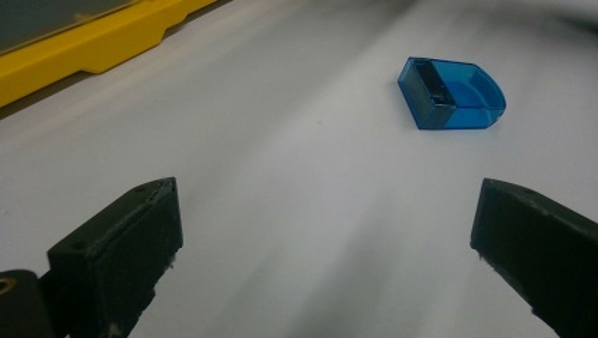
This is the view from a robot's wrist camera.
Relative to the camera, the surface at (26,144) is deeper than the surface at (363,320) by 33 mm.
Relative to the camera, the surface at (473,24) is deeper than the surface at (569,272) by 237 mm.
Relative to the camera, the surface at (415,44) is deeper than the surface at (287,285) by 134 mm.
